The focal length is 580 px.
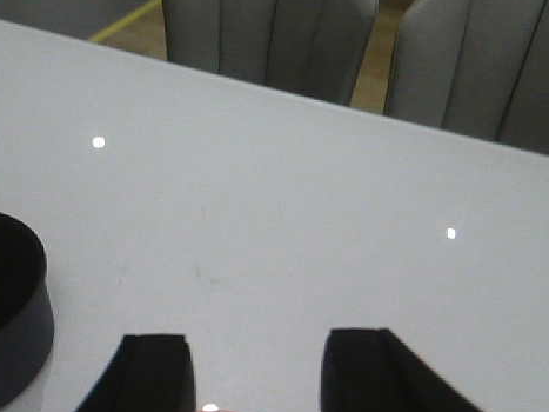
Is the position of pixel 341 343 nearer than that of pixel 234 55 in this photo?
Yes

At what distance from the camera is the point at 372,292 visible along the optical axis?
1.889ft

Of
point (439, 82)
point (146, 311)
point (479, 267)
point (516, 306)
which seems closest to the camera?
point (146, 311)

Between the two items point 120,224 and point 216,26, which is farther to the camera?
point 216,26

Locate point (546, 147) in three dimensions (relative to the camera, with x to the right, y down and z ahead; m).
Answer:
(0.541, -0.116, 1.197)

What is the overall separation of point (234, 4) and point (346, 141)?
676mm

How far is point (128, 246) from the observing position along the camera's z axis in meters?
0.60

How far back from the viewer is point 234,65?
4.560 feet

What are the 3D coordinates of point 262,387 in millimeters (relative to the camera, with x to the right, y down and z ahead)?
(-10, 151, 480)

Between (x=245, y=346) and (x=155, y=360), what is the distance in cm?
42.0

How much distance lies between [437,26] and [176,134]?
2.010 ft

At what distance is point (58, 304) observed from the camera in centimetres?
52.9

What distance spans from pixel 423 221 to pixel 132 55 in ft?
1.78

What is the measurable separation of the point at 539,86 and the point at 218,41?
0.69 meters

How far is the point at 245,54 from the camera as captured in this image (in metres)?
1.38

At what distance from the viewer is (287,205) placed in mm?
671

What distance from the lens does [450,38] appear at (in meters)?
1.15

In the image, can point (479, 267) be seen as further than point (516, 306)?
Yes

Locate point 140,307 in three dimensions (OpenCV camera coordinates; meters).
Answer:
(-0.125, 0.095, 0.534)

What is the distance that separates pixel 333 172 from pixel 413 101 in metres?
0.53

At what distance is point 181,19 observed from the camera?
129.5 centimetres

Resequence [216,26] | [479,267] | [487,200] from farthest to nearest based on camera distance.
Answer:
[216,26] → [487,200] → [479,267]

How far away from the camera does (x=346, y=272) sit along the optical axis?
1.952 ft
